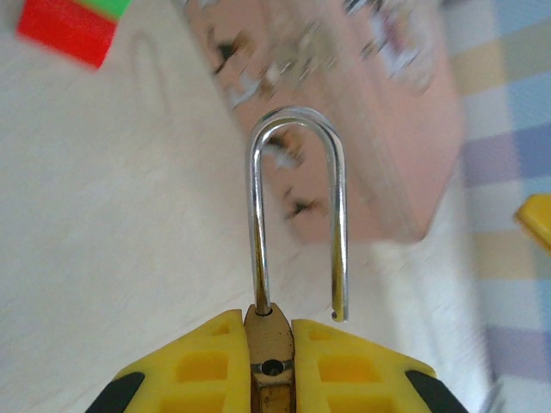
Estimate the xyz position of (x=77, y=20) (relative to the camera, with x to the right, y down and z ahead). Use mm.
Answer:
(-81, -78, 140)

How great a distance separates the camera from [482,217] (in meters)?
0.64

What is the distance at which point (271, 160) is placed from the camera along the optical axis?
0.719 ft

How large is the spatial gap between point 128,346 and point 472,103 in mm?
718

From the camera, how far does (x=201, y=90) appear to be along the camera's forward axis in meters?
0.20

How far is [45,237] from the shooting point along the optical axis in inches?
5.30

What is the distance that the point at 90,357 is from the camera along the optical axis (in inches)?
5.58

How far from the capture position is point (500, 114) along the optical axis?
0.61 m

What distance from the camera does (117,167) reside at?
0.16m

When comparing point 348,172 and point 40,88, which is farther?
point 348,172

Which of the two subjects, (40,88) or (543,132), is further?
(543,132)

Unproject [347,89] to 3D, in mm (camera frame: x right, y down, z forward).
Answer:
(36, -56, 158)

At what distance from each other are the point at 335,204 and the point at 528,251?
673 millimetres

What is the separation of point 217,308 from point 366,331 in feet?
0.56

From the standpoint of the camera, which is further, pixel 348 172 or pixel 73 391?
pixel 348 172

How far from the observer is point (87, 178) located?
14.9 cm
